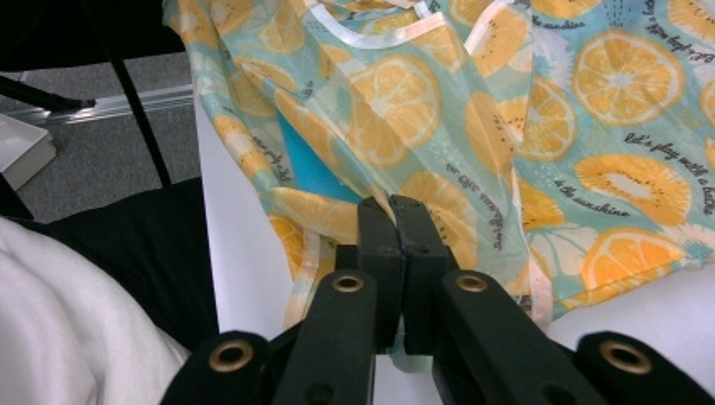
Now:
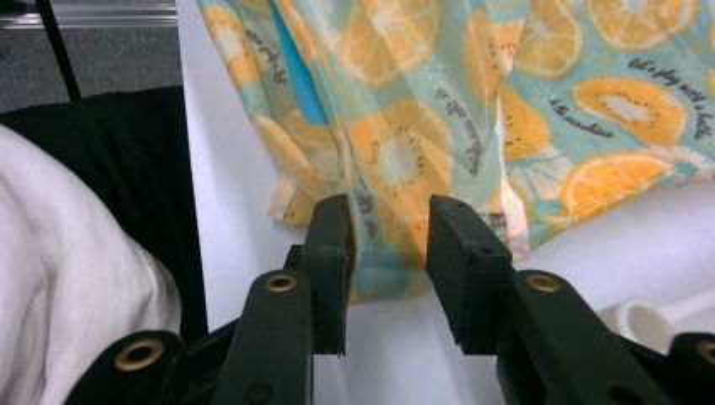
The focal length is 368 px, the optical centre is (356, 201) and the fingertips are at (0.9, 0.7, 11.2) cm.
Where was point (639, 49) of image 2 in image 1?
[633, 124]
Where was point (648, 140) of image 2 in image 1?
[658, 220]
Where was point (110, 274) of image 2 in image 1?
[150, 378]
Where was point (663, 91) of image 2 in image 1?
[663, 166]
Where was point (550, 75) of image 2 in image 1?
[550, 156]
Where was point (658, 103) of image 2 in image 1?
[660, 180]
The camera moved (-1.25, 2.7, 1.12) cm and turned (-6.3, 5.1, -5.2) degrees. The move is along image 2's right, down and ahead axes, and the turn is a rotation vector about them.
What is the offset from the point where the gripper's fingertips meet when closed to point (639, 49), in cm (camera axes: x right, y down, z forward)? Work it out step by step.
In image 1: (633, 124)
Lens distortion: small
With the camera's turn undone = (633, 124) rotated by (6.3, -5.1, 5.2) degrees = (598, 110)
Parallax in y = 110 - 49 = 61 px
Pixels from centre = 110 - 201 = -91 px
Depth = (focal length × move down - pixels from centre × move ahead) / parallax = (368 × 2.7 - (-91) × 1.12) / 61 = (993.6 - (-101.92)) / 61 = 1095.52 / 61 = 18.0 cm
Right of the camera ≈ 14.0 cm
Down from the camera ≈ -7.5 cm
Offset = (right, down, depth) - fingertips = (14.0, -7.5, 18.0) - (0.9, 0.7, 11.2) = (13.1, -8.2, 6.8) cm
Between the fingers? no
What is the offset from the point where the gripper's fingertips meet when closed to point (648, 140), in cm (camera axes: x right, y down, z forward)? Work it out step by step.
In image 1: (658, 220)
Lens distortion: small
With the camera's turn undone = (658, 220) rotated by (6.3, -5.1, 5.2) degrees = (605, 204)
Parallax in y = 204 - 140 = 64 px
Pixels from centre = 204 - 201 = 3 px
Depth = (focal length × move down - pixels from centre × move ahead) / parallax = (368 × 2.7 - 3 × 1.12) / 64 = (993.6 - 3.36) / 64 = 990.24 / 64 = 15.5 cm
Right of the camera = (x - centre x) × depth / focal length = (648 - 356) × 15.5 / 368 = 12.3 cm
Down from the camera = (y - centre y) × depth / focal length = (140 - 201) × 15.5 / 368 = -2.6 cm
Offset = (right, down, depth) - fingertips = (12.3, -2.6, 15.5) - (0.9, 0.7, 11.2) = (11.4, -3.3, 4.3) cm
Between the fingers? no
